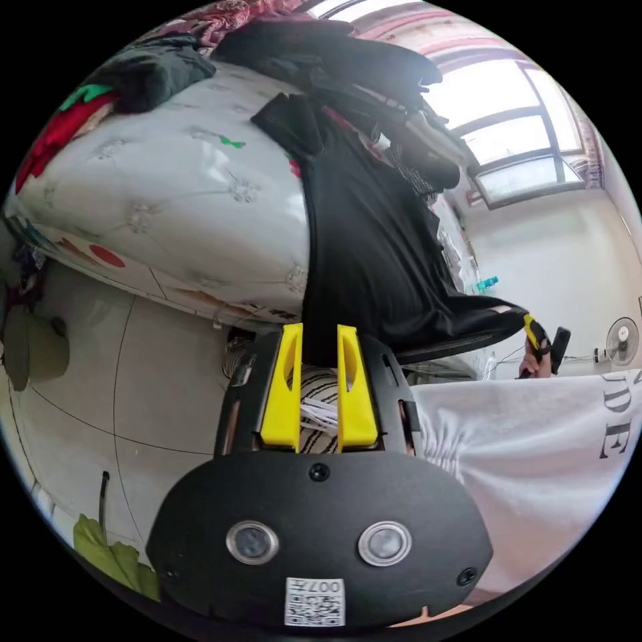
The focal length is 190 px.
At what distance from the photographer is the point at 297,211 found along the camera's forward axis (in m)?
0.193

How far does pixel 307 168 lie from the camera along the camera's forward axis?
0.692 ft

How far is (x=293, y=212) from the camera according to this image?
0.191 metres

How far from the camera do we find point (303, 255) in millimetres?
187

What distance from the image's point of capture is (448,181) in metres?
0.442

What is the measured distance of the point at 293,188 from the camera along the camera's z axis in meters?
0.197

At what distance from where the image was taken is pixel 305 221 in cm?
19.4

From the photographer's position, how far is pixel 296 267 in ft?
0.605
